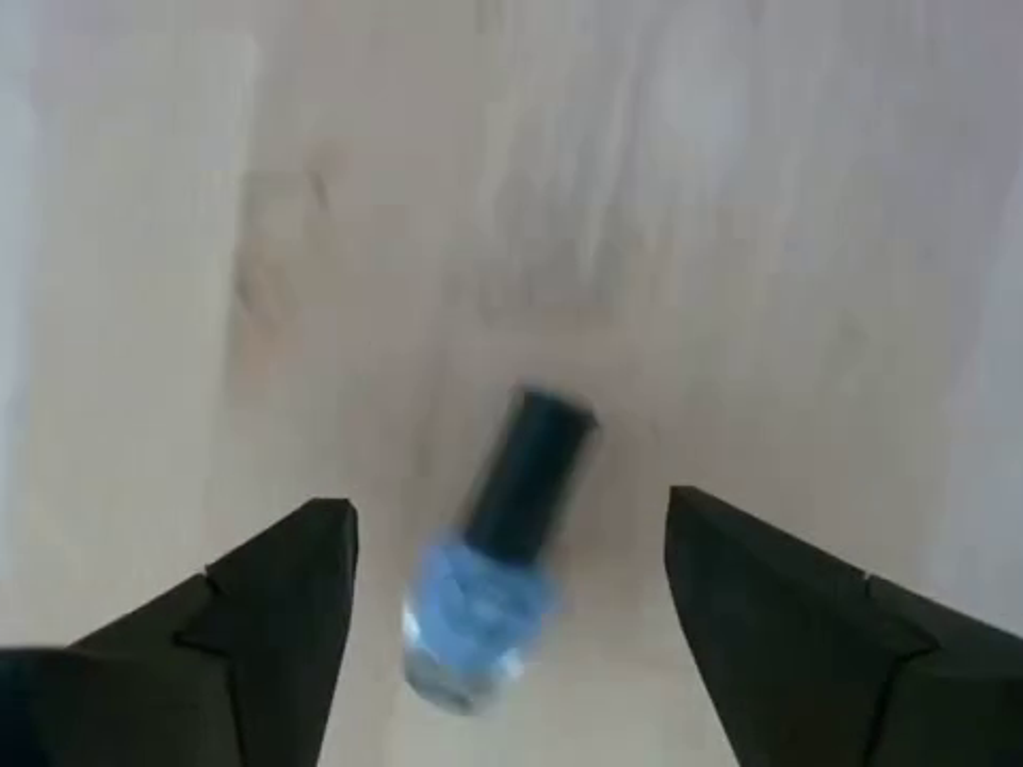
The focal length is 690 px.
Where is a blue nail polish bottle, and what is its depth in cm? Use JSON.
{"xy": [478, 604], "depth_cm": 13.4}
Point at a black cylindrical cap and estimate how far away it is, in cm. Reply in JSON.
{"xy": [550, 425], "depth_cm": 13.1}
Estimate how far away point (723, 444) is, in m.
0.127
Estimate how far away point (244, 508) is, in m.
0.143
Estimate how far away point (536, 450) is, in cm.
13.1
